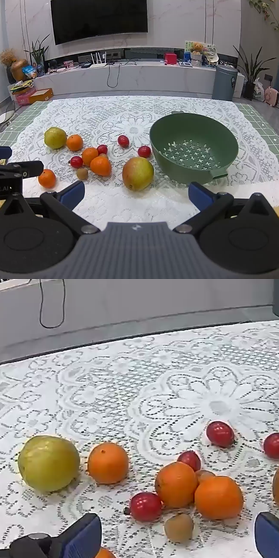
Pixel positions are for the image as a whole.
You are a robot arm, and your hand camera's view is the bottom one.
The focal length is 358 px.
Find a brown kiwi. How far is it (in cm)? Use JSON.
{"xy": [179, 528], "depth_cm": 32.2}
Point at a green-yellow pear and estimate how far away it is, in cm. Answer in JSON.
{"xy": [49, 463], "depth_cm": 35.8}
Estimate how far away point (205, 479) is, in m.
0.342
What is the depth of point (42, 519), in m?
0.360
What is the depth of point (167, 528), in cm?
32.4
